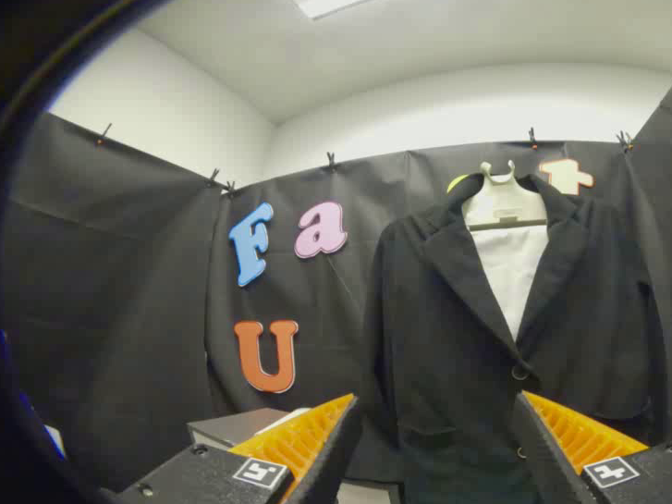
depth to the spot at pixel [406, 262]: 42.7 centimetres.
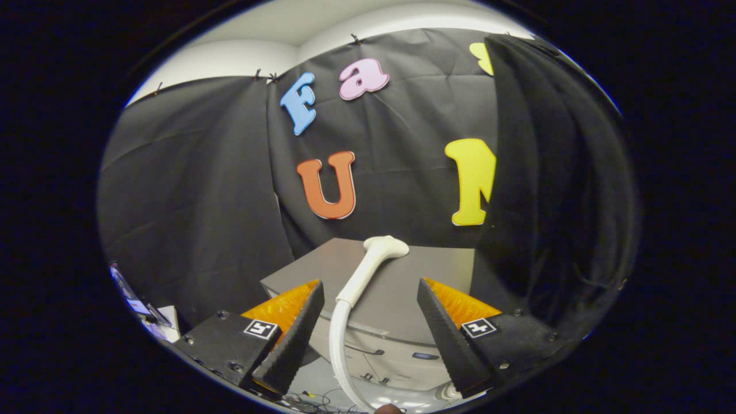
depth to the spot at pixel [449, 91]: 44.9 centimetres.
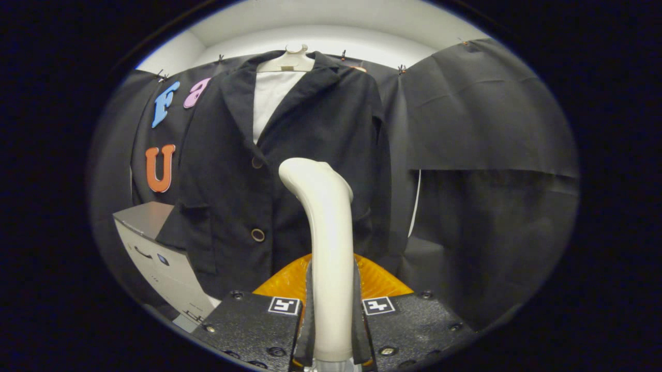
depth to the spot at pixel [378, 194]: 33.4 centimetres.
